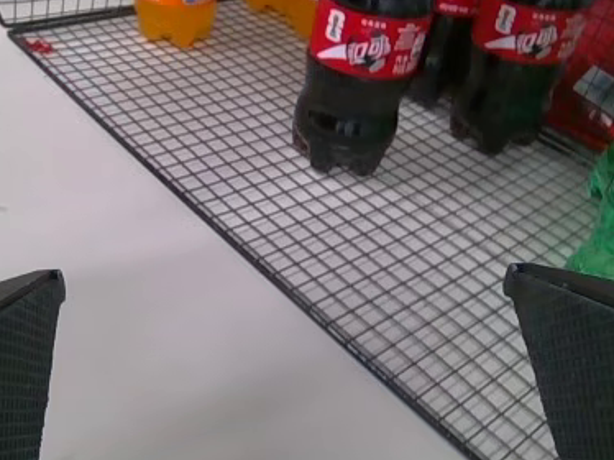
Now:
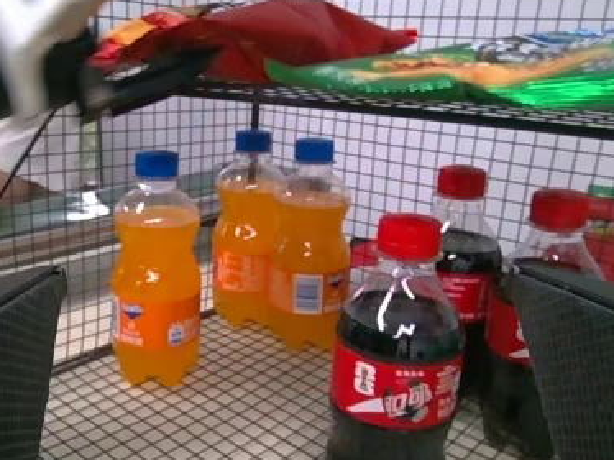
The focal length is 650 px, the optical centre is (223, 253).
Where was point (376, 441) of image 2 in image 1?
[336, 86]
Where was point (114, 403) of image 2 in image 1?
[129, 52]
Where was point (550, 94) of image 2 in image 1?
out of view
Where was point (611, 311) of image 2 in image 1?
on the gripper
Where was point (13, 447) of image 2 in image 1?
on the gripper
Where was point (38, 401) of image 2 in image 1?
on the gripper
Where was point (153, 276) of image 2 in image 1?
out of view
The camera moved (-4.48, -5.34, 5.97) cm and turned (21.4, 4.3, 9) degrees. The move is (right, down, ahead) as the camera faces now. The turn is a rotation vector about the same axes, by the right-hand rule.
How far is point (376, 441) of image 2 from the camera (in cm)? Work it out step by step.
Match in image 1: (336, 86)
Lens distortion: small
Corrected for the turn = (336, 86) rotated by (-21.4, -4.3, -9) degrees = (276, 321)
Disparity in y = 321 - 441 = -120 px
Pixels from centre = 321 - 253 = 68 px
Depth = (focal length * move down - pixels from centre * move ahead) / disparity = (650 * (-5.34) - 68 * 5.97) / (-120) = (-3471 - 405.96) / (-120) = -3876.96 / (-120) = 32.3 cm
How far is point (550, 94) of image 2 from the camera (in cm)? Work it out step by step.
Match in image 1: out of view, so can't triangulate
Depth by eye: about 25.4 cm
